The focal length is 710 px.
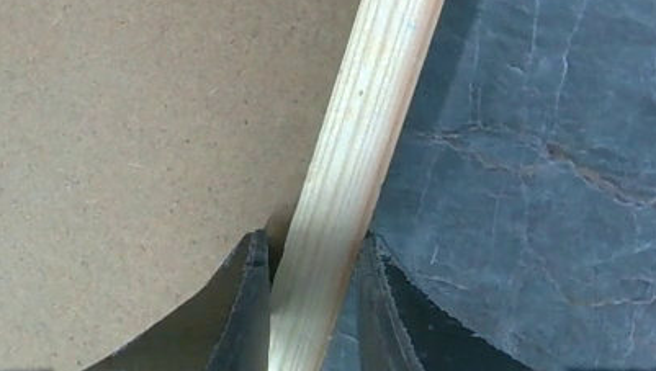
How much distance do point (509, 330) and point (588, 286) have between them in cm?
2.0

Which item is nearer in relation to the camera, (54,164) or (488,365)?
(488,365)

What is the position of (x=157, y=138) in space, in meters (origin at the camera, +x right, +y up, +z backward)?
(-0.037, 0.010, -0.153)

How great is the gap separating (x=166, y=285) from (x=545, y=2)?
103mm

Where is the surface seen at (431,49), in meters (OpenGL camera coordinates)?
(0.022, 0.030, -0.153)

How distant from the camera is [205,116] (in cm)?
15.2

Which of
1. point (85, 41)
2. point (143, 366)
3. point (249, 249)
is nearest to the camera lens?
point (143, 366)

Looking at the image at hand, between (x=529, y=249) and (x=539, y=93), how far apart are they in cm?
3.5

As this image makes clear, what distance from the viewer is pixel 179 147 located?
154 millimetres

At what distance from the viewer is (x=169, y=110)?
6.00 inches

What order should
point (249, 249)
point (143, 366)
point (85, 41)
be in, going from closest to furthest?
point (143, 366), point (249, 249), point (85, 41)

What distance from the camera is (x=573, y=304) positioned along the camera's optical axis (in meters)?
0.163

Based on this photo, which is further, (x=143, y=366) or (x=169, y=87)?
(x=169, y=87)

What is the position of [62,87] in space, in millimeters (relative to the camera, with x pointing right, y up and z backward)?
(-57, 21, -152)

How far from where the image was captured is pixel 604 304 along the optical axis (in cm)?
16.2

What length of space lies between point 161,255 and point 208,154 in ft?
0.084

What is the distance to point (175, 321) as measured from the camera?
0.095 m

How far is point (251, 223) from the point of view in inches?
6.17

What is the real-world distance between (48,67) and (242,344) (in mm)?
88

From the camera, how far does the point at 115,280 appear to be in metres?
0.159

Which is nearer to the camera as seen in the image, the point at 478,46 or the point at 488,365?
the point at 488,365

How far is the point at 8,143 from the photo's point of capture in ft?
0.505
